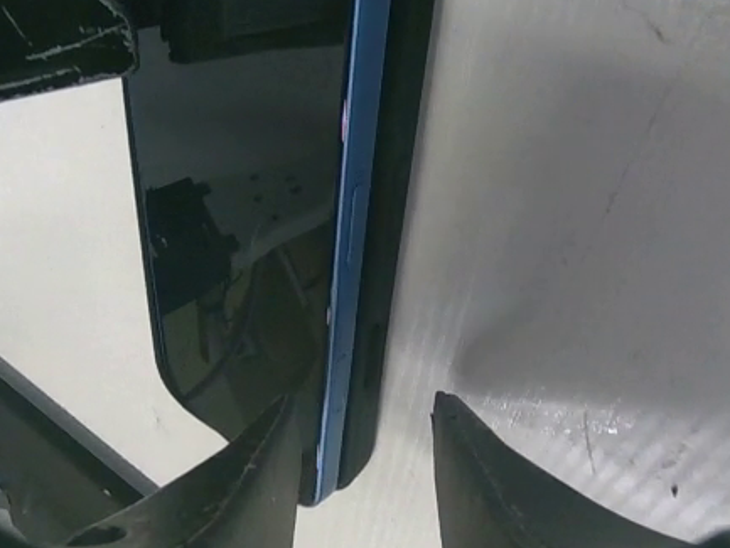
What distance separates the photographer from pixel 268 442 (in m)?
0.109

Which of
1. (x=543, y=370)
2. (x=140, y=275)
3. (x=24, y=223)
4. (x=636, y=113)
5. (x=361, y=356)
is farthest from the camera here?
(x=24, y=223)

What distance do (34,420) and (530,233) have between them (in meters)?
0.291

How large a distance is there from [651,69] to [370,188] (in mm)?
57

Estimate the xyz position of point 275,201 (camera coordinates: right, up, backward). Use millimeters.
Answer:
(-20, 16, -147)

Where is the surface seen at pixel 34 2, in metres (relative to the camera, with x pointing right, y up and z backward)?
(-0.060, 0.049, -0.124)

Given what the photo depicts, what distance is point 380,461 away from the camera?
0.593 ft

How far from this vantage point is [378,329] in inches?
6.17

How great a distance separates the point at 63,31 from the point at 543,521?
0.121 m

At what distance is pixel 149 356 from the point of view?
231 mm

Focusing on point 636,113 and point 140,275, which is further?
point 140,275

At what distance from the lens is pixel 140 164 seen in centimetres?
17.0

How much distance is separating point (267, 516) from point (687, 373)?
0.080m

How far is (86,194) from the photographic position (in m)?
0.211

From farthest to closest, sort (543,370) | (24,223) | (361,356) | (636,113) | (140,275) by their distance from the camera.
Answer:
(24,223) > (140,275) > (361,356) > (543,370) > (636,113)

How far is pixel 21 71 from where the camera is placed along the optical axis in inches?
4.97

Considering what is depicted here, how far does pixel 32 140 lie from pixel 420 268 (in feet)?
0.475

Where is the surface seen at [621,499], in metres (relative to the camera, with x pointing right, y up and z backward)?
(0.056, -0.049, -0.139)

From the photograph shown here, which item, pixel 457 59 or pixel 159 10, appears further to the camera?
pixel 159 10

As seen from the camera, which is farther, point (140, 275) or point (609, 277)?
point (140, 275)

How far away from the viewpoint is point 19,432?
1.103ft

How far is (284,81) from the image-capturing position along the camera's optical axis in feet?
0.437

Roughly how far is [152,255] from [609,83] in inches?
4.98
